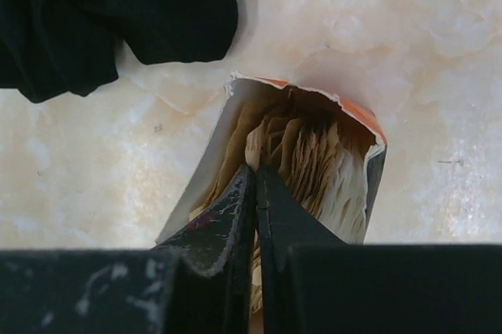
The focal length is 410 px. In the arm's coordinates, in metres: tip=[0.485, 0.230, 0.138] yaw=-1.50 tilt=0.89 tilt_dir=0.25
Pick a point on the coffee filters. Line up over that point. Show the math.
Coffee filters: at (313, 154)
Spot straight below the gripper: (299, 147)
Error right in the picture: about 0.020 m
Error up in the picture: about 0.007 m
Picture right, in the arm's axes = (cos(yaw), sin(yaw)) = (cos(-1.50), sin(-1.50)) = (0.071, -0.997)
Picture up, in the arm's axes = (-sin(yaw), cos(yaw)) = (0.997, 0.071)
Move = error right * picture right + error up * picture up = 0.020 * (0.071, -0.997) + 0.007 * (0.997, 0.071) = (0.008, -0.019) m
Target = tip + move = (0.485, 0.230) + (0.008, -0.019) = (0.493, 0.211) m
Length of the move = sqrt(0.008^2 + (-0.019)^2) = 0.021 m
Already lined up (within 0.02 m)? 0.021 >= 0.02, so no
